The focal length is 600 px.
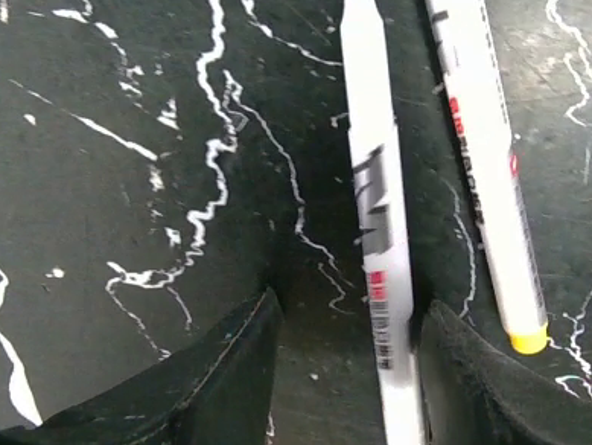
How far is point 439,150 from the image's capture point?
0.126 m

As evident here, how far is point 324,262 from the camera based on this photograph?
0.143 meters

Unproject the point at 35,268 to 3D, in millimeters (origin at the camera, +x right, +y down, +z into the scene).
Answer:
(-63, 11, 151)

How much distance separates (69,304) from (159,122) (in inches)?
2.22

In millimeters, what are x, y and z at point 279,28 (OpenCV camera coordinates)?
(-3, -37, 117)

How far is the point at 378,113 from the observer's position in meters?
0.117

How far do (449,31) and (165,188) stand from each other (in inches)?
2.73

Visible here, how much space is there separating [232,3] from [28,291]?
0.292 feet

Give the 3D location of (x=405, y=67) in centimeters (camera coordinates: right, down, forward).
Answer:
(2.2, -3.1, 11.8)

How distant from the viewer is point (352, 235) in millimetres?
138

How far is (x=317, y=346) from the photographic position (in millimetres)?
156

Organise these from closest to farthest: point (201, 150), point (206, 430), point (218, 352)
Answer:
point (206, 430) → point (218, 352) → point (201, 150)

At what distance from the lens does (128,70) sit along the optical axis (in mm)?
124

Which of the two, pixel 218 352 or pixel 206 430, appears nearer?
pixel 206 430

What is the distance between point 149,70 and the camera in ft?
0.406

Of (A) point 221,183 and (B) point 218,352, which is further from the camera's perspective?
(A) point 221,183

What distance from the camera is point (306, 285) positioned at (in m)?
0.146

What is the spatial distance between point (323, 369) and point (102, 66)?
91mm

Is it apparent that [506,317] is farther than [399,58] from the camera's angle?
Yes

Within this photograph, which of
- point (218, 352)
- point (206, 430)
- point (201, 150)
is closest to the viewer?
point (206, 430)

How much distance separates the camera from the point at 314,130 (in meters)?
0.127

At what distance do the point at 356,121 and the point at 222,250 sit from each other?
47 millimetres

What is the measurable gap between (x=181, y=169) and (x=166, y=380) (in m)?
0.055
